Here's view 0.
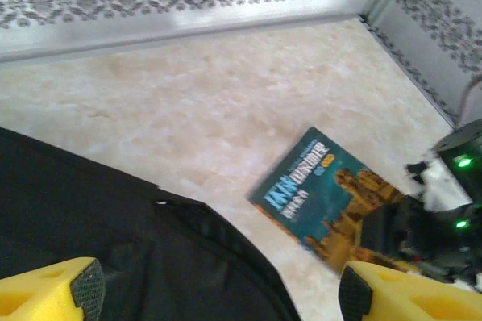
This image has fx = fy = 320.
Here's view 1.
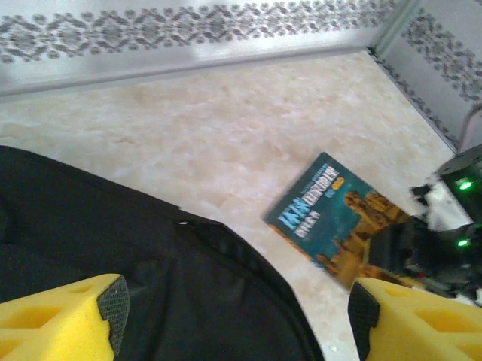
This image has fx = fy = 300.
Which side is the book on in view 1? right
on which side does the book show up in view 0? right
